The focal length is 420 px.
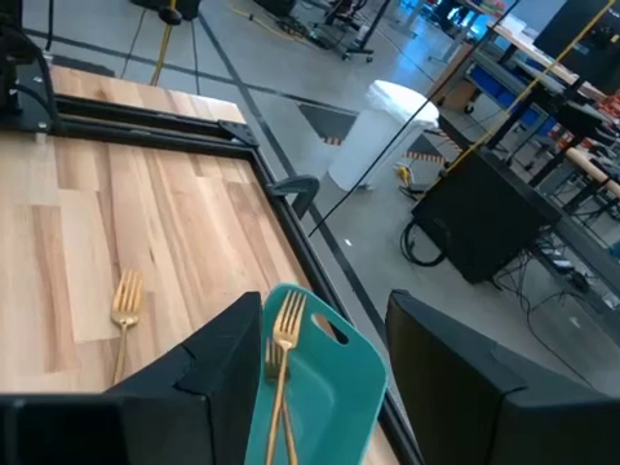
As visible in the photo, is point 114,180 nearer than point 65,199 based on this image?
No

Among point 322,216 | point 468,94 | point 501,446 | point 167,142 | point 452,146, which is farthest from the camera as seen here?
point 468,94

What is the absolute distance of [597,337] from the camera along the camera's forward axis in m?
2.79

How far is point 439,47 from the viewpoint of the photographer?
5266 millimetres

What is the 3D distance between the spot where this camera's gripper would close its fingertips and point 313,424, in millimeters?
362

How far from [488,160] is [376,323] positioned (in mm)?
1137

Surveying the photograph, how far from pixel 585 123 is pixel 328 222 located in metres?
1.79

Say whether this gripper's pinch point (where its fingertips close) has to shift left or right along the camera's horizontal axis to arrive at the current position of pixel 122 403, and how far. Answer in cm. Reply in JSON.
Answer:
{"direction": "left", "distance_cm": 2.0}

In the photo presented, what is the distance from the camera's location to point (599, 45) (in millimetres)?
2482

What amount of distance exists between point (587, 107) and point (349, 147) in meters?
1.51

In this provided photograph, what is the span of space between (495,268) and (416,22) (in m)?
4.25

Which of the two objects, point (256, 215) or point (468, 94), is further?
point (468, 94)

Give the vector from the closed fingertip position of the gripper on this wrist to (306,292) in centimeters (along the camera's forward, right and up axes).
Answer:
(33.4, -0.9, -4.4)

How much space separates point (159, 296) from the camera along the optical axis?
1.462 ft

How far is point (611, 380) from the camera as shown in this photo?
2.49 meters

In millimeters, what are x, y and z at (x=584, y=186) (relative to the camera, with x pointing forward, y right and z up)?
(2768, 1761, 295)

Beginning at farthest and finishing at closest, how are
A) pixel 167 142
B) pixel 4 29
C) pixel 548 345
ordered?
pixel 548 345 > pixel 167 142 > pixel 4 29

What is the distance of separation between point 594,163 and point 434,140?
1776 mm

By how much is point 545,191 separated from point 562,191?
295 millimetres

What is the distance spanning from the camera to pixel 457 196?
241.1 centimetres

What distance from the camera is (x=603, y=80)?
252.0cm

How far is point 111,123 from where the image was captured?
58.6cm

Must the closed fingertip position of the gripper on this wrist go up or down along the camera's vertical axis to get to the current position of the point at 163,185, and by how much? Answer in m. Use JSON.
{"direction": "up", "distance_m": 0.084}

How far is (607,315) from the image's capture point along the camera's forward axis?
2521 millimetres

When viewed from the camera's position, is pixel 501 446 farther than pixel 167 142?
No

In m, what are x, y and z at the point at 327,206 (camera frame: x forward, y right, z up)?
(2.364, 0.093, 0.149)

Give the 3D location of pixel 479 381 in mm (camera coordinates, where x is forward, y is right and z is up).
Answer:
(67, 27, -23)
